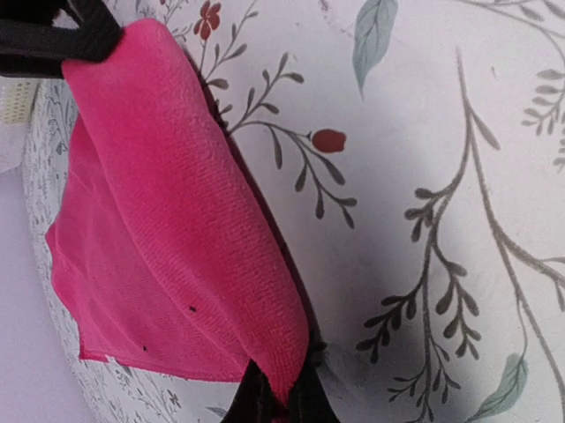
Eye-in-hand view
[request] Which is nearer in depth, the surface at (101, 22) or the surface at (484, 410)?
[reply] The surface at (484, 410)
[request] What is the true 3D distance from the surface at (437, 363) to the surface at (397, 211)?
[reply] Approx. 5 cm
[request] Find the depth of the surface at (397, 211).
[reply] Approx. 7 cm
